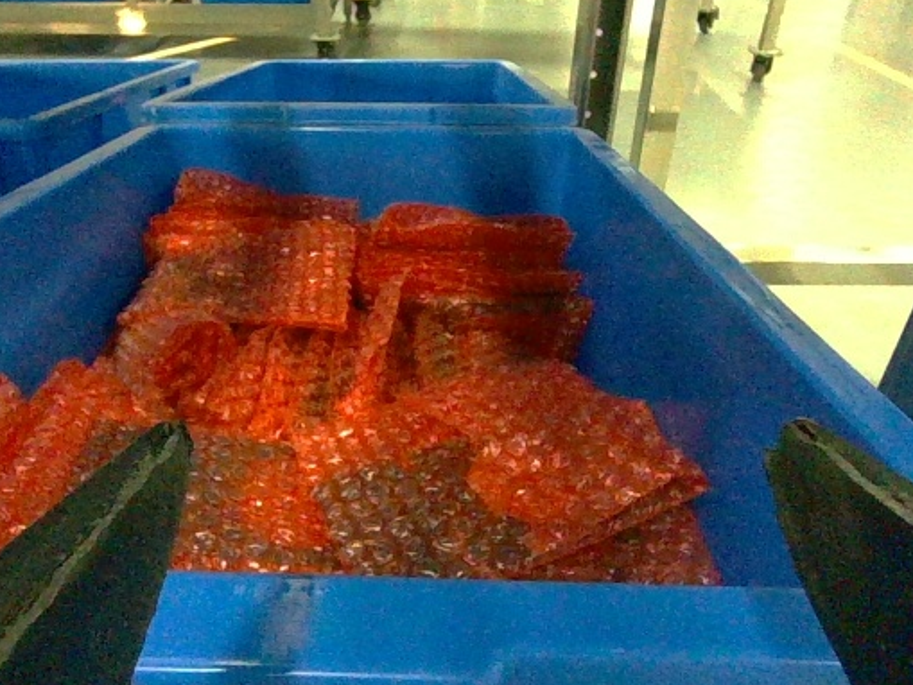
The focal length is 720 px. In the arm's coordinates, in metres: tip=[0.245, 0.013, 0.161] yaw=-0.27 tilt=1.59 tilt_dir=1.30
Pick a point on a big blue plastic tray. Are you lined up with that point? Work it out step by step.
Big blue plastic tray: at (20, 289)
Where the gripper would land if lowered vertically: (457, 667)
Error right in the image ≈ -0.206 m
Error up in the image ≈ 0.232 m
Image right, in the arm's axes = (cos(yaw), sin(yaw)) = (cos(-0.27), sin(-0.27)) = (0.964, -0.267)
Image up, in the arm's axes = (-sin(yaw), cos(yaw)) = (0.267, 0.964)
Move = error right * image right + error up * image up = -0.206 * (0.964, -0.267) + 0.232 * (0.267, 0.964) = (-0.137, 0.279) m
New position = tip + move = (0.245, 0.013) + (-0.137, 0.279) = (0.108, 0.292) m
Distance to move = sqrt((-0.137)^2 + 0.279^2) = 0.311 m
Lined up (within 0.02 m)? 0.311 >= 0.02, so no
